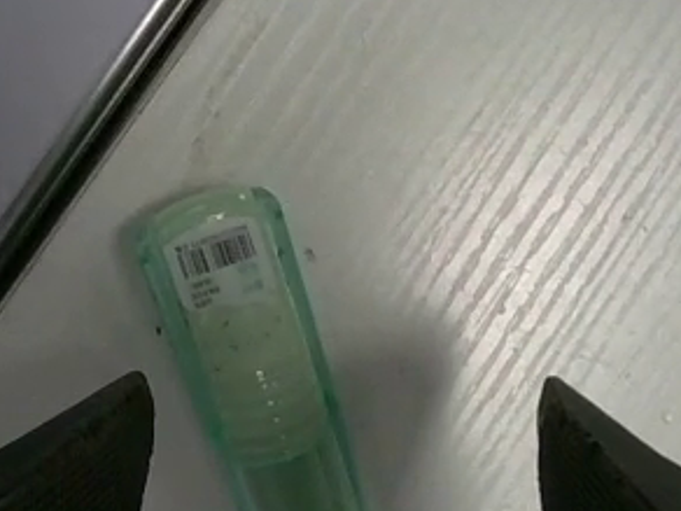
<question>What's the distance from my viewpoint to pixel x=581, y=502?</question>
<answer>Approx. 11.2 cm</answer>
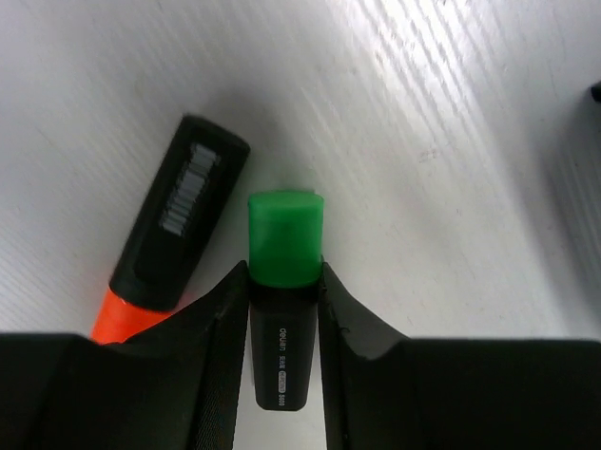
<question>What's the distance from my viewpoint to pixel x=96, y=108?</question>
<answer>Approx. 12.3 cm</answer>
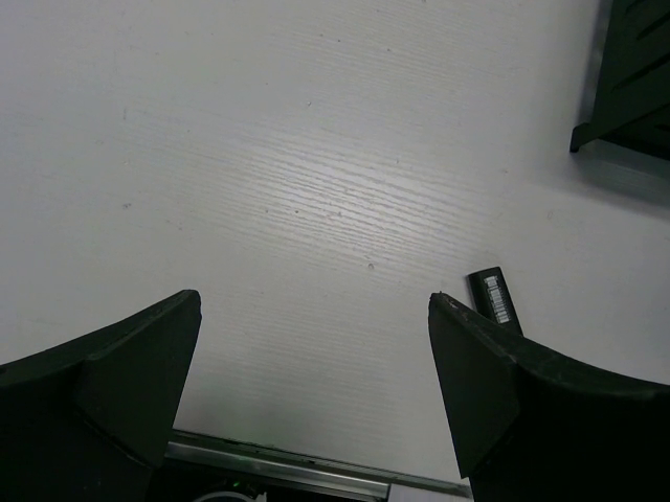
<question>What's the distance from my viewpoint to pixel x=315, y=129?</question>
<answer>Approx. 29.3 cm</answer>
